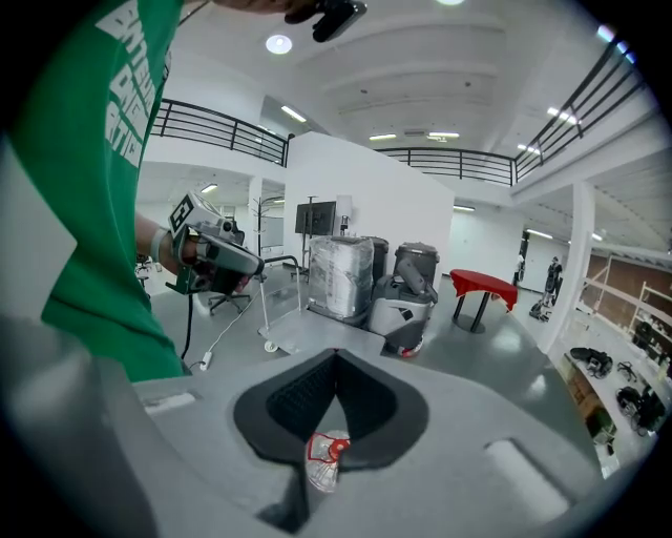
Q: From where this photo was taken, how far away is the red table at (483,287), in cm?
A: 147.4 centimetres.
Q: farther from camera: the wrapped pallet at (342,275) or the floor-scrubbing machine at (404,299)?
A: The wrapped pallet lies farther out.
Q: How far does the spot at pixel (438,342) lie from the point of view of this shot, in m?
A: The spot at pixel (438,342) sits about 1.635 metres away.
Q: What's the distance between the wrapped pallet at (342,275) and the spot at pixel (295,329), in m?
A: 0.709 metres or so.
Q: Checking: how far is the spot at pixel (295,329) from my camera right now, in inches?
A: That's 58.0 inches.
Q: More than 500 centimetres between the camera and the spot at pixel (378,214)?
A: no
